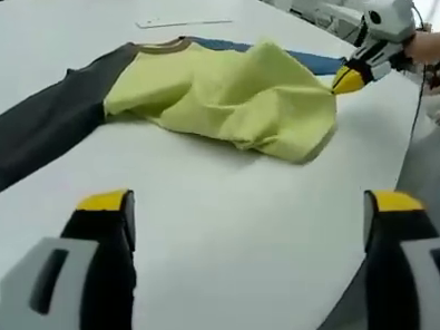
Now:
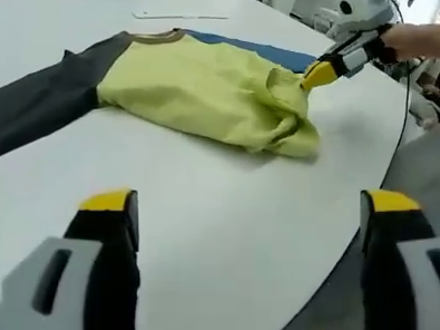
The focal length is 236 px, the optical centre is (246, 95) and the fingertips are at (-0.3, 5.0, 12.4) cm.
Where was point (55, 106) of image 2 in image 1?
[62, 125]
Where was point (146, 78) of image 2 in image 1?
[154, 88]
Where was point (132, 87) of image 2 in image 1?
[139, 99]
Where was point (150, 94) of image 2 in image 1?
[159, 104]
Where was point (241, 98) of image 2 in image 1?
[251, 103]
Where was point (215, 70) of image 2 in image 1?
[224, 77]
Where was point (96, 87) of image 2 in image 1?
[102, 102]
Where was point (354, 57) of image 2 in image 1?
[382, 68]
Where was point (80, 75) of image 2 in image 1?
[85, 91]
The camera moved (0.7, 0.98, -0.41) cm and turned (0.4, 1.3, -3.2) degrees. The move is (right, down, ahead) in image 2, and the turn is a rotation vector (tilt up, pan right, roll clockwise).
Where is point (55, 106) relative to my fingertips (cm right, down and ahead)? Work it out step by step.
Match in image 1: (62, 125)
Lens distortion: too large to triangulate
Depth ≈ 19.9 cm
Right of the camera ≈ -21.5 cm
Down from the camera ≈ 1.3 cm
Offset = (right, down, depth) - fingertips = (-21.5, 1.3, 19.9) - (-0.3, 5.0, 12.4) = (-21.2, -3.7, 7.5) cm
Between the fingers? no
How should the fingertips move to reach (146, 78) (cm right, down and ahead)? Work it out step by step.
Match in image 1: (154, 88)
Lens distortion: small
Corrected for the turn = (154, 88) rotated by (-0.4, -1.3, 3.2) degrees = (148, 84)
Shift in y = 84 - 78 = 6 px, too small to triangulate
Depth ≈ 29.2 cm
Right of the camera ≈ -13.3 cm
Down from the camera ≈ -2.2 cm
Offset = (right, down, depth) - fingertips = (-13.3, -2.2, 29.2) - (-0.3, 5.0, 12.4) = (-13.0, -7.2, 16.8) cm
Between the fingers? no
